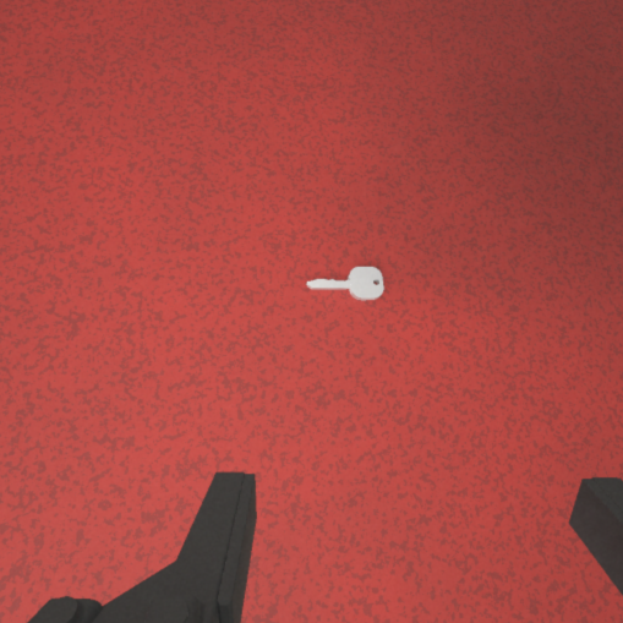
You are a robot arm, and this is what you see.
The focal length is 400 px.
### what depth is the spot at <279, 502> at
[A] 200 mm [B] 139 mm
[A] 200 mm

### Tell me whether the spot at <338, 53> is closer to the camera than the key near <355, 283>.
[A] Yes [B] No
[B] No

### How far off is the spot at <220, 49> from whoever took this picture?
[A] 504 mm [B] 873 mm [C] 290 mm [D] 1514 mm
[C] 290 mm

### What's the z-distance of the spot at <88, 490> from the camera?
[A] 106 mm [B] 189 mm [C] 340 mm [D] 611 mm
[B] 189 mm

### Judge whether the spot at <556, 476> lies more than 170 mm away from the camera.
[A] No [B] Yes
[B] Yes

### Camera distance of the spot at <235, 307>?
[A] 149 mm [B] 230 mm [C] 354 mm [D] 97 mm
[B] 230 mm

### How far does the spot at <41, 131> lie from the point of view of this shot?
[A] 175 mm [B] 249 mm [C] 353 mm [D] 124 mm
[B] 249 mm

